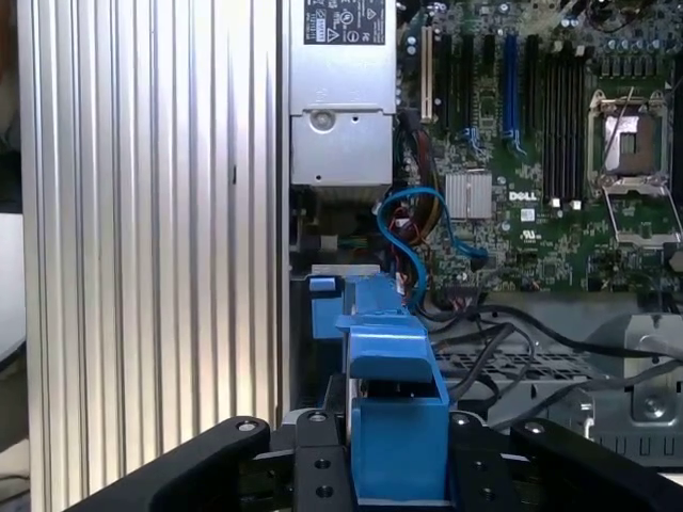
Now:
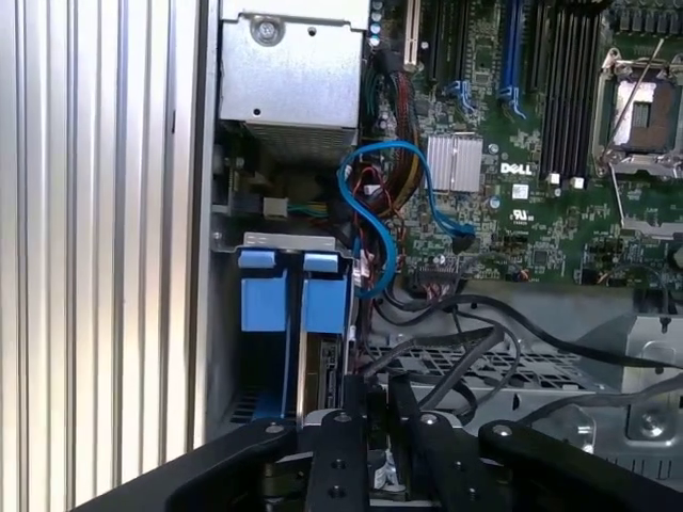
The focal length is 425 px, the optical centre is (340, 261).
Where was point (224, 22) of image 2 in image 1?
[293, 117]
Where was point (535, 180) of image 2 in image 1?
[539, 205]
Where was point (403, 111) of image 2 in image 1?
[424, 160]
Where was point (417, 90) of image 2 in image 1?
[434, 137]
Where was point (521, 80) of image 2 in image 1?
[521, 122]
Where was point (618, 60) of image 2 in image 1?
[603, 100]
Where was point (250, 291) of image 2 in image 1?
[318, 308]
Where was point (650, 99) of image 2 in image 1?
[634, 130]
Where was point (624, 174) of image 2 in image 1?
[617, 194]
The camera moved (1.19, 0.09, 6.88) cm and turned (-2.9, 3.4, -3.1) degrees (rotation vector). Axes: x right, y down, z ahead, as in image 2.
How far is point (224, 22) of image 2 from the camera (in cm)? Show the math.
Match in image 1: (293, 117)
Lens distortion: small
Without the rotation = (293, 117) rotated by (2.9, -3.4, 3.1) degrees = (275, 88)
Disparity in y = 88 - 22 = 66 px
Pixels from centre = 88 - 261 = -173 px
Depth = (focal length · move down - pixels from centre · move ahead) / disparity = (425 · 0.09 - (-173) · 6.88) / 66 = (38.25 - (-1190.24)) / 66 = 1228.49 / 66 = 18.6 cm
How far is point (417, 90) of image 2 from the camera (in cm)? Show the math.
Match in image 1: (434, 137)
Lens distortion: small
Without the rotation = (434, 137) rotated by (2.9, -3.4, 3.1) degrees = (416, 120)
Disparity in y = 120 - 90 = 30 px
Pixels from centre = 120 - 261 = -141 px
Depth = (focal length · move down - pixels from centre · move ahead) / disparity = (425 · 0.09 - (-141) · 6.88) / 30 = (38.25 - (-970.08)) / 30 = 1008.33 / 30 = 33.6 cm
